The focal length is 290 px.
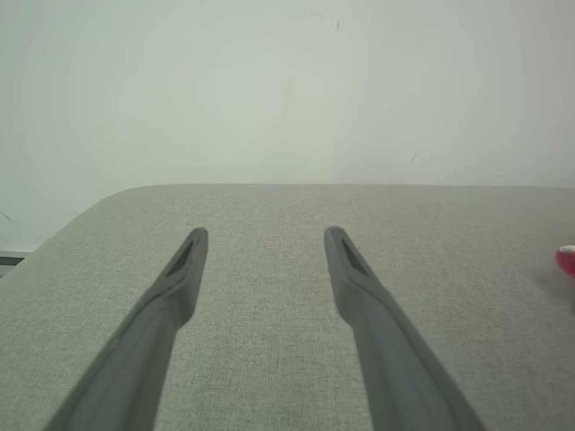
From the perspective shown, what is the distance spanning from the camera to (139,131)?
64.7 cm

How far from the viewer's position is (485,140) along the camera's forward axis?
0.646 meters

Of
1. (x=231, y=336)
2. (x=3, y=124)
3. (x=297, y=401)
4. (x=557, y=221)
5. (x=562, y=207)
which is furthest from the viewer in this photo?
(x=3, y=124)

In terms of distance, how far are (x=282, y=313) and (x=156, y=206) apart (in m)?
0.284

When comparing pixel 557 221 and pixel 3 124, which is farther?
pixel 3 124

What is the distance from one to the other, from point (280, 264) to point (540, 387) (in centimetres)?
21.7

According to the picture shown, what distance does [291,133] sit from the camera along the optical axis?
644 millimetres

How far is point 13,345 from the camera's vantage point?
0.214m

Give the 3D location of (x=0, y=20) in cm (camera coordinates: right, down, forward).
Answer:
(-61.3, -42.4, 55.1)

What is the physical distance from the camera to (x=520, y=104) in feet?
2.007

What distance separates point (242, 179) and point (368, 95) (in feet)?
1.055

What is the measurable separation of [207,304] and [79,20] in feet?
2.182

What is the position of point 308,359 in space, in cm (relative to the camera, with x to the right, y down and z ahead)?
(1.5, 10.7, 21.3)

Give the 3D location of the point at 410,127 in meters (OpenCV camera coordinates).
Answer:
(0.256, -0.183, 0.636)

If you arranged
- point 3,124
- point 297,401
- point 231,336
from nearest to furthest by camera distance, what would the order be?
point 297,401 → point 231,336 → point 3,124

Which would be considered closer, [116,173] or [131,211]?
[131,211]

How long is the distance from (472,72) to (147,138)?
27.12 inches

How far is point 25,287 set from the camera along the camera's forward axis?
0.921ft

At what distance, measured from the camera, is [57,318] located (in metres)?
0.239

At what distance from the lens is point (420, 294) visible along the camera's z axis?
0.265 meters

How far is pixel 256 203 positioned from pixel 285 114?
289 mm

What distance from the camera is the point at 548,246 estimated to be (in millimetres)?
328

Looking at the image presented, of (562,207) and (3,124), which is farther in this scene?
(3,124)
